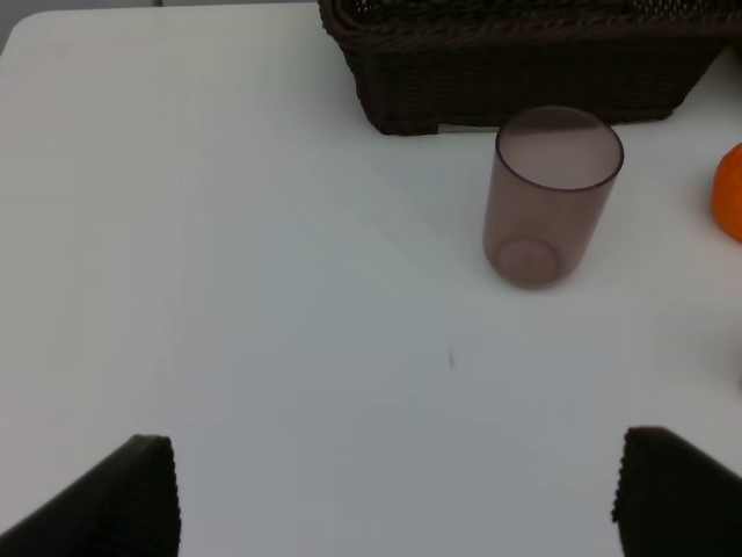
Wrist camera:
A ruler laid along the mauve cup @ x=552, y=196 would read about 11.2 centimeters.
Relative to the camera, the dark brown basket @ x=522, y=81 sits at a depth of 49.3 centimeters.
The span of the mauve cup @ x=552, y=196 from edge to edge is 6.6 centimeters.
The dark brown basket @ x=522, y=81 lies at a distance from the mauve cup @ x=552, y=196 of about 15.1 centimeters.
